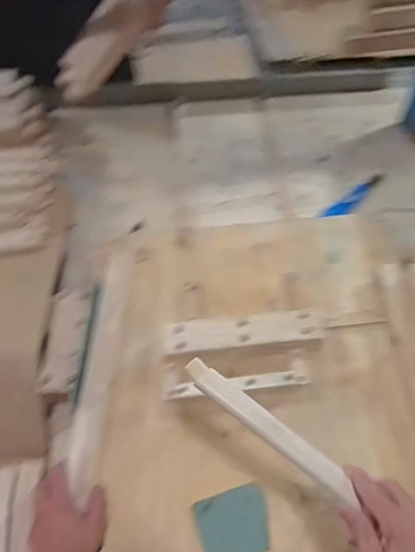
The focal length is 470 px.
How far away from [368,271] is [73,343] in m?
0.504

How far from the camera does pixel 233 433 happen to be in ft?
2.202

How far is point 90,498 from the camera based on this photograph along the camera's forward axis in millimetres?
605

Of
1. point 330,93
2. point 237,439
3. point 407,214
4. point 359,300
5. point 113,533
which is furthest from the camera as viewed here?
point 330,93

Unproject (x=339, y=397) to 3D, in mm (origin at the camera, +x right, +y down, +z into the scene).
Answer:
(208, 193, 702)

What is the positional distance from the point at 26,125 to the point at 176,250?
0.387m

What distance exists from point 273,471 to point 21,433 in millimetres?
371

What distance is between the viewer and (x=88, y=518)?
55.7 cm

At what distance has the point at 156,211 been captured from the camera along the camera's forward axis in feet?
3.224

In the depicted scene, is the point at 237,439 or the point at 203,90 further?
the point at 203,90

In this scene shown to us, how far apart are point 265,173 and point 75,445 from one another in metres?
0.674

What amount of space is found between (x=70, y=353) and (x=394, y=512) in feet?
1.618

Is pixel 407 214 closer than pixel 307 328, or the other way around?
pixel 307 328

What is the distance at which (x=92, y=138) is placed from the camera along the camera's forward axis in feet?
3.411

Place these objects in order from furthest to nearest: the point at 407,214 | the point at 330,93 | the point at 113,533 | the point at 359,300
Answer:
the point at 330,93, the point at 407,214, the point at 359,300, the point at 113,533

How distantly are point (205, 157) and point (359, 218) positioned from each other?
35.8 cm

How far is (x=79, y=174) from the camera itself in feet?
3.246

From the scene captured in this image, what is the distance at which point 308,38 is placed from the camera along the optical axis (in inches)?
98.76

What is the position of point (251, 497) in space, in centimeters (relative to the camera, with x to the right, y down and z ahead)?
(6.4, 31.6, 62.8)

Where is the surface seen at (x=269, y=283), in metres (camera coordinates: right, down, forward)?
(0.112, 0.018, 0.825)

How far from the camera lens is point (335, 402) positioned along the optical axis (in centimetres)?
69.3

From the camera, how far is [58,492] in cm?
59.2
